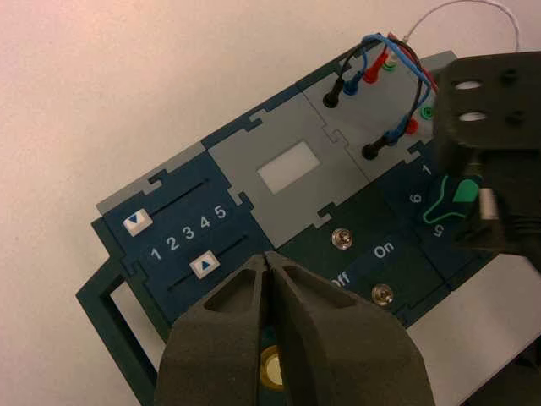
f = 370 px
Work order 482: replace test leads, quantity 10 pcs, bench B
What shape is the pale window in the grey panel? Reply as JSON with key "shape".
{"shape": "rectangle"}
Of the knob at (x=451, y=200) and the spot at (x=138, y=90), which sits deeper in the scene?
spot at (x=138, y=90)
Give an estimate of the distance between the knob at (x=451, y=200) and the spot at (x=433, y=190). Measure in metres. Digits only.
0.016
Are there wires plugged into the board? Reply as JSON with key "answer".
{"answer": "yes"}
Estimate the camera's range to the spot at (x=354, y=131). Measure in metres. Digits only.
0.322
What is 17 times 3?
51
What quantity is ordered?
10 pcs
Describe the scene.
A dark blue, grey and green panel made of interlocking pieces lies on a pale surface, with sliders, printed labels and coloured plugs on it. Dark gripper fingers reach in from the bottom edge, and another dark mechanical part is at the right.
